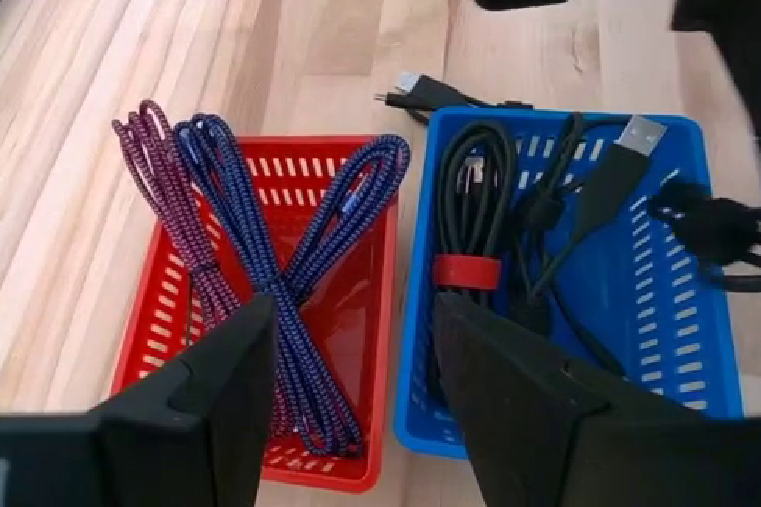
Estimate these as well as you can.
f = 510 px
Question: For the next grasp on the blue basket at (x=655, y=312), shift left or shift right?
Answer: right

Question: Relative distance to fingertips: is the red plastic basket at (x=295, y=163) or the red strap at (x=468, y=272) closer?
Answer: the red strap

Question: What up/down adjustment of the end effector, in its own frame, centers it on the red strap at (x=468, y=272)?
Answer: down 1.3in

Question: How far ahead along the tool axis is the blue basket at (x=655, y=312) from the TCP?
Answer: 3.8in

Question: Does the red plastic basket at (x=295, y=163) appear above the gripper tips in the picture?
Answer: yes

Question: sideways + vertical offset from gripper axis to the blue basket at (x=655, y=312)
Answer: right 5.4in; down 2.1in

